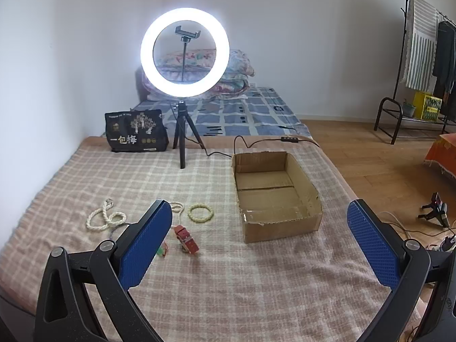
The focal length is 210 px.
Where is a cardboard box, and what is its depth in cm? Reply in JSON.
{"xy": [278, 198], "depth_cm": 50.4}
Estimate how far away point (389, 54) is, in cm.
178.7
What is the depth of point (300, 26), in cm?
161.9
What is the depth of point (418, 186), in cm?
107.9
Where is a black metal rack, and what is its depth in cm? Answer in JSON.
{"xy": [398, 118], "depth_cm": 157.1}
